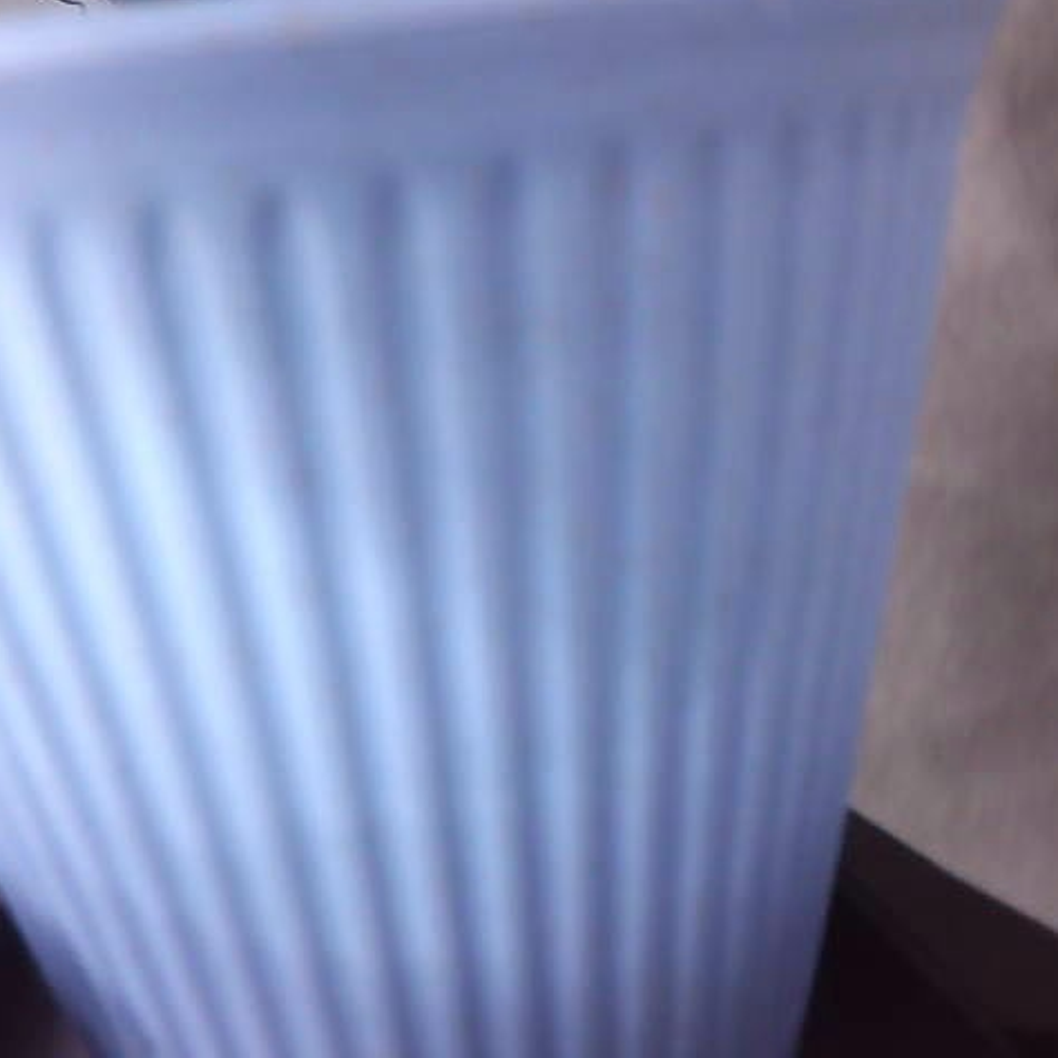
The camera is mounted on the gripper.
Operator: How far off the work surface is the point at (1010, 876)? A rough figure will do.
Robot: 0.00 m
